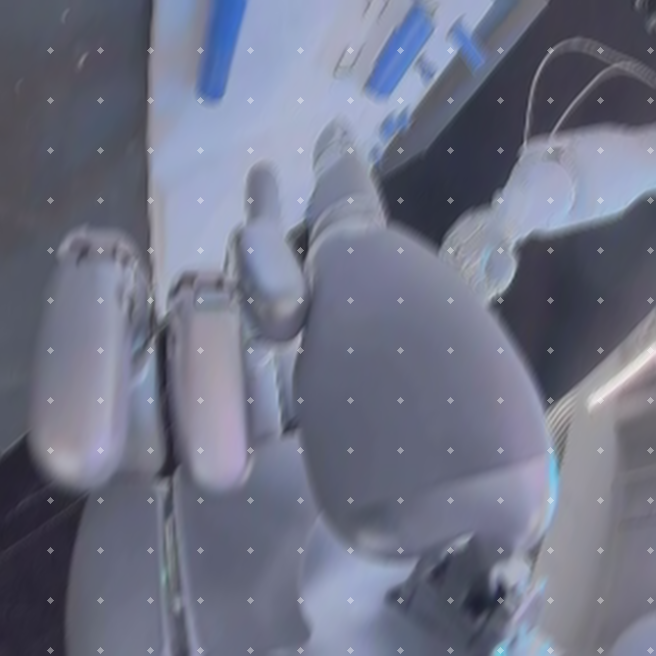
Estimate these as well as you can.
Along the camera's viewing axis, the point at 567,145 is 32 cm out.
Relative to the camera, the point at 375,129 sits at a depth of 32 cm.
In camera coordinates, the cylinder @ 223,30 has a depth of 9 cm.
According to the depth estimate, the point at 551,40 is 45 cm from the camera.
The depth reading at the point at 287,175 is 27 cm.
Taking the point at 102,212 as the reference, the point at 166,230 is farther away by 6 cm.
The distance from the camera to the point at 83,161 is 11 cm.
